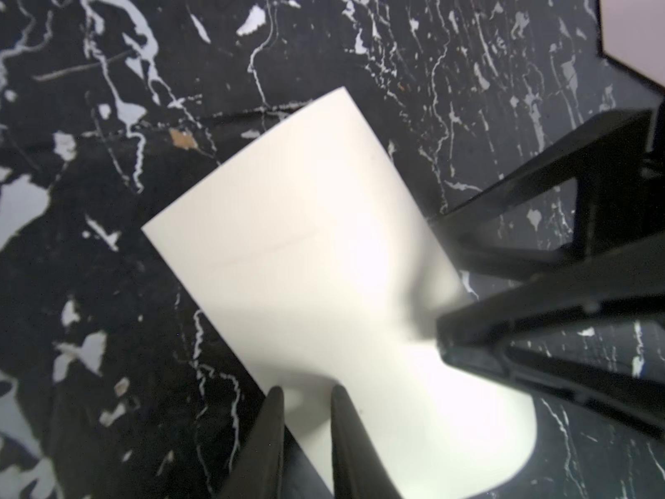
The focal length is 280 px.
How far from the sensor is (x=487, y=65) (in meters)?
0.148

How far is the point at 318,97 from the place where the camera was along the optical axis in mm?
107

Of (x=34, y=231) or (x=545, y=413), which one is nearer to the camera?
(x=34, y=231)

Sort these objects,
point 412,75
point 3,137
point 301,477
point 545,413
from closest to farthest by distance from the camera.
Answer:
point 3,137
point 301,477
point 412,75
point 545,413

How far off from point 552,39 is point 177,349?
24.3cm

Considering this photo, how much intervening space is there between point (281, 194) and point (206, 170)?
1.03 inches

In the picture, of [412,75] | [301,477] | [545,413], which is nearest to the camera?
[301,477]

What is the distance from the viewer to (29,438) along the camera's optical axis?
0.067m

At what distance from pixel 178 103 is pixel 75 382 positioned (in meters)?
0.083

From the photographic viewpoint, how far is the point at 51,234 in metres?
0.071

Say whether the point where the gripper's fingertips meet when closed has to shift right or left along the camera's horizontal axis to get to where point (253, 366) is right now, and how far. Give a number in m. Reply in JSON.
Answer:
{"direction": "left", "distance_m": 0.018}

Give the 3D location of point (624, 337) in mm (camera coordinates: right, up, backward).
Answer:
(171, -48, -182)

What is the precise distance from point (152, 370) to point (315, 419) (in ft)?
0.178

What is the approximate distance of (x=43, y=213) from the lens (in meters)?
0.070

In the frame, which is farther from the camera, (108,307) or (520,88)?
(520,88)

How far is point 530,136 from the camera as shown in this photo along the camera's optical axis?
0.158m

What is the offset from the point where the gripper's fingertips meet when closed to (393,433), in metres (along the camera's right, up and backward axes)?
(0.029, -0.012, -0.006)

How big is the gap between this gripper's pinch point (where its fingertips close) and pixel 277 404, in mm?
16

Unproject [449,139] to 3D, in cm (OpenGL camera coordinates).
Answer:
(5.4, 4.8, -13.4)

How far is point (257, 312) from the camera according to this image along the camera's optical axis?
89mm

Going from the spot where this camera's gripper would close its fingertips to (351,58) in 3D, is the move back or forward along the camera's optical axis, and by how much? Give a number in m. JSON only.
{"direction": "forward", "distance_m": 0.019}

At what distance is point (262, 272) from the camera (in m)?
0.089

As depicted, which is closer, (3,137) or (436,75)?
(3,137)

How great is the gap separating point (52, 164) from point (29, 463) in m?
0.075

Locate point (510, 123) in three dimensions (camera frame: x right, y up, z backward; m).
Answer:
(0.092, 0.061, -0.152)

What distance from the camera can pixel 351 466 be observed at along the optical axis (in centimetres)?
6.4

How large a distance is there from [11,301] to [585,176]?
172 mm
